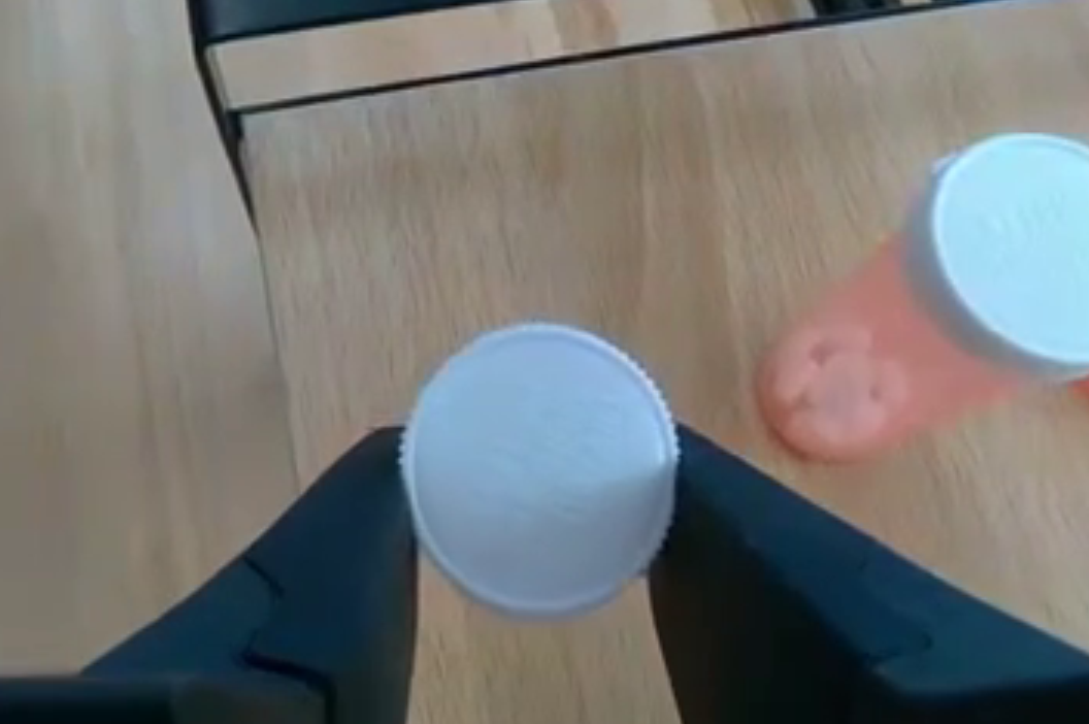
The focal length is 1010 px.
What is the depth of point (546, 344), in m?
0.096
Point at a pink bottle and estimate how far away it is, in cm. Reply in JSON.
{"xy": [1019, 292], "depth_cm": 10.1}
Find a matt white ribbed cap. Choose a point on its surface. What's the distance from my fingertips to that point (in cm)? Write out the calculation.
Where the fingertips would meet: at (541, 466), depth ≈ 10.9 cm
Matt white ribbed cap: at (536, 434), depth ≈ 9.3 cm
Ahead = object depth - fingertip depth = 9.3 - 10.9 = -1.6 cm
Right of the fingertips ≈ -0.2 cm
Down from the fingertips ≈ -0.6 cm
Distance = √(ahead² + right² + down²) = √((-1.6)² + (-0.2)² + (-0.6)²) = 1.7 cm
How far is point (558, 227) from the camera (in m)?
0.167
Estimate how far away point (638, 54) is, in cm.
17.9
